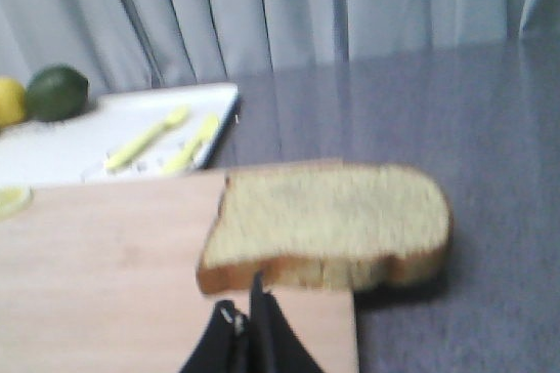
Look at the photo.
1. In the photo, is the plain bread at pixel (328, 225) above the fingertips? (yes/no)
yes
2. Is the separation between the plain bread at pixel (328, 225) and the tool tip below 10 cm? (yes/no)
no
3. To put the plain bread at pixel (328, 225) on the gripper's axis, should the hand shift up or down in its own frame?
down
